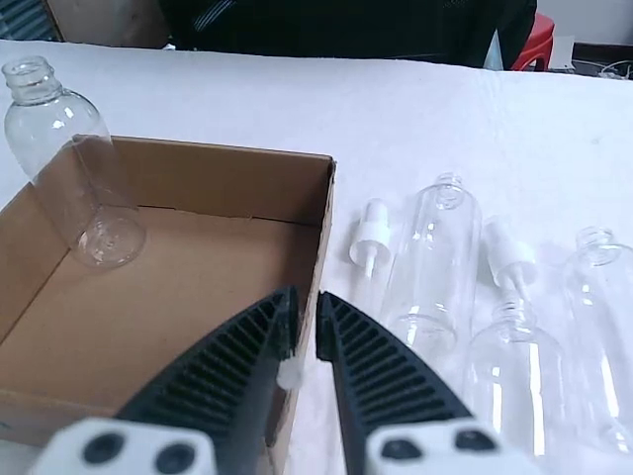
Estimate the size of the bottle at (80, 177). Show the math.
Actual span ≈ 11.4 cm
Opposite edges: (15, 60), (127, 261)
Apparent span = √((127 − 15)² + (261 − 60)²) = 230 px
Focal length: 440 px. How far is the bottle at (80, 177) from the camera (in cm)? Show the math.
Depth = focal length × actual span / apparent span = 440 × 11.4 / 230 = 21.8 cm
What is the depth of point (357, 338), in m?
0.112
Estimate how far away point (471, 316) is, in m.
0.238
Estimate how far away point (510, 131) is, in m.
0.357
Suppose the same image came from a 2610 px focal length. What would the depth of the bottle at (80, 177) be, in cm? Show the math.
Depth = focal length × actual span / apparent span = 2610 × 11.4 / 230 = 129.4 cm
